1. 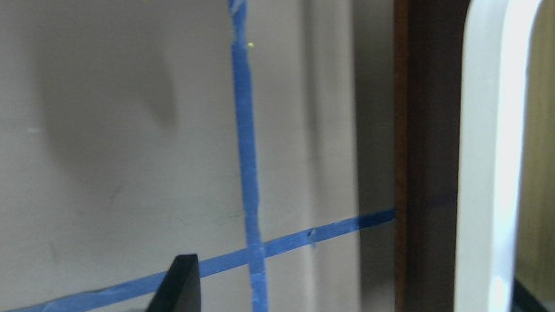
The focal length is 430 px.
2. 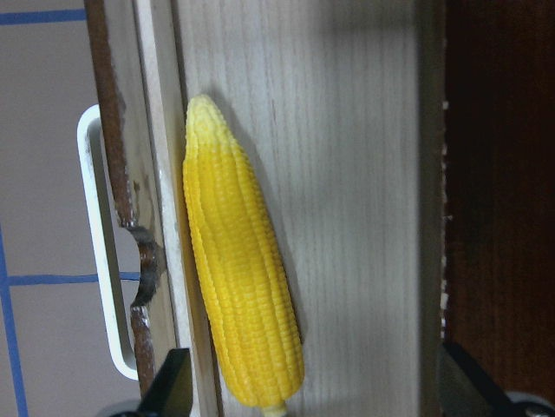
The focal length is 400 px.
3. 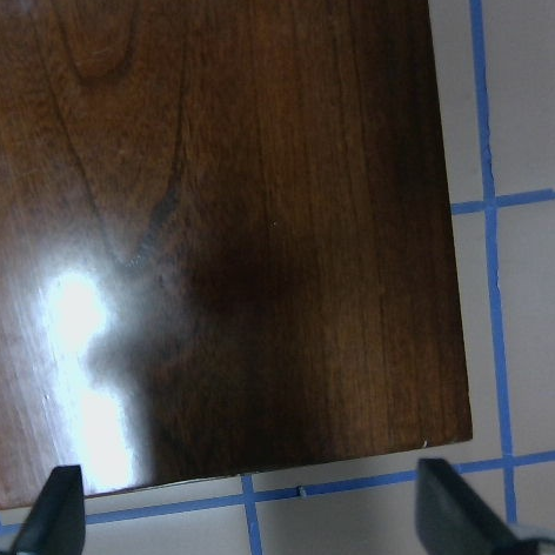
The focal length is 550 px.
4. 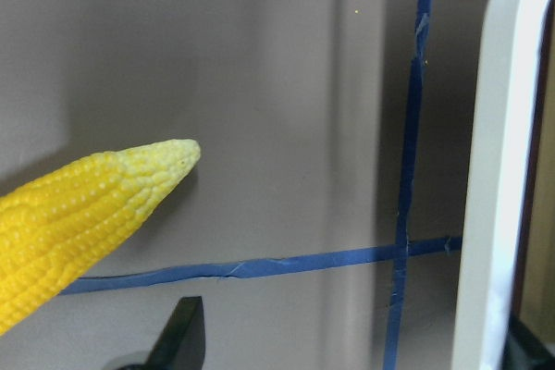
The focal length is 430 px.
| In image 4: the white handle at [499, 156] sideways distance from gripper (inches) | right by 1.9 |
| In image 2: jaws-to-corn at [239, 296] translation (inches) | left by 1.2, up by 0.7, forward by 0.6 |
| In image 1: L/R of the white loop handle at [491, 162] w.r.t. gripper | right |
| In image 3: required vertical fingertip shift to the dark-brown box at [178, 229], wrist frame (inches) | up by 2.7 |
